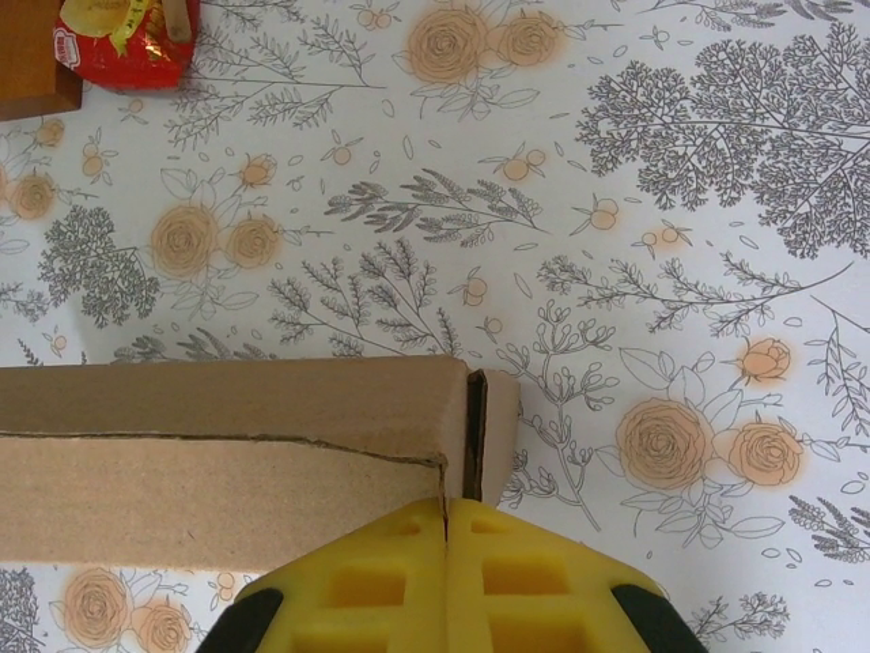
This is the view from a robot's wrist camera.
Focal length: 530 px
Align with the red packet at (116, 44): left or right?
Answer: Left.
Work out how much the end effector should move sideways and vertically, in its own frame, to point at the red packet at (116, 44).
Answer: 7 inches to the left, 4 inches up.
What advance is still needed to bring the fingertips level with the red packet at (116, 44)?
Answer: Approx. 10 inches.
